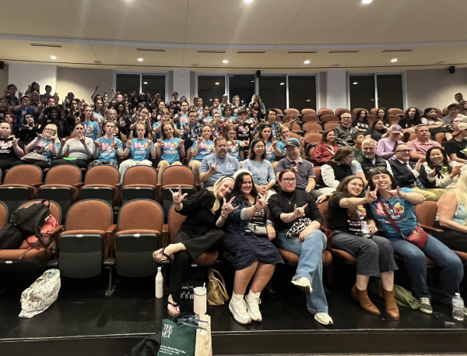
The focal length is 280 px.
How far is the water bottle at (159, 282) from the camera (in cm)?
224.0
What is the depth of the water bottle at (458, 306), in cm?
205.5
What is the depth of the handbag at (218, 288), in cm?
220.3
